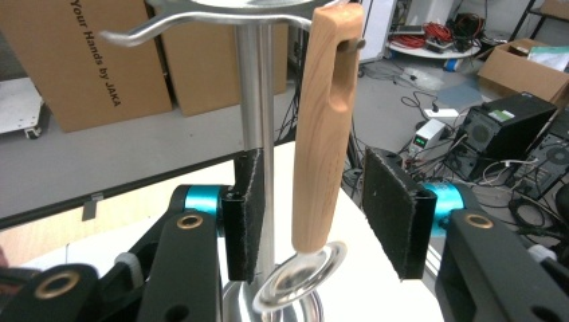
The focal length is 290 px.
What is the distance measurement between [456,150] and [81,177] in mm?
1870

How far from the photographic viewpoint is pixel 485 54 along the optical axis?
237.4 cm

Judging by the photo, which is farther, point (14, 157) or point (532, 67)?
point (532, 67)

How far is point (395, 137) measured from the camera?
1.728m

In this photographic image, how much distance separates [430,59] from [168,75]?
6.962 feet

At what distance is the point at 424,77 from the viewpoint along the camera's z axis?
2271 mm

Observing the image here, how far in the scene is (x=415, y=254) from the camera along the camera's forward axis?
0.255 feet

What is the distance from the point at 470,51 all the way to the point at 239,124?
6.514 ft

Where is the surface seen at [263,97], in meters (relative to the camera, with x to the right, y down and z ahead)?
(-0.011, -0.033, 0.150)

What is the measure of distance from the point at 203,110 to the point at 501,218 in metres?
1.694

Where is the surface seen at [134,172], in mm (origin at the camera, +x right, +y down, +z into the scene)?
(-751, 59, 1462)

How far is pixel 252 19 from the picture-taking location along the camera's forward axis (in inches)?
4.68

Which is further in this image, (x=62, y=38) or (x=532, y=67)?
(x=532, y=67)

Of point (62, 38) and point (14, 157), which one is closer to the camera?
point (62, 38)

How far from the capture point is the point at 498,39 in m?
2.383

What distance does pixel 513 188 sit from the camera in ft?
4.550

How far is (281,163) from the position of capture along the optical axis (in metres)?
0.613

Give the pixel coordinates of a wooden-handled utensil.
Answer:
(329, 126)
